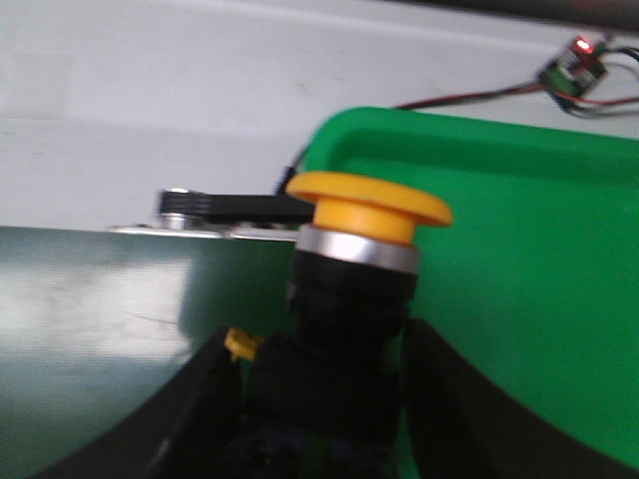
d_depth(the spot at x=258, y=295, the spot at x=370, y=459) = 12cm
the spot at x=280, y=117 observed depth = 30cm
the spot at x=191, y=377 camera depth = 9cm
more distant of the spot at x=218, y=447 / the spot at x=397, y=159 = the spot at x=397, y=159
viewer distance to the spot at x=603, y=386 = 30cm
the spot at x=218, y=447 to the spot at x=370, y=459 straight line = 3cm
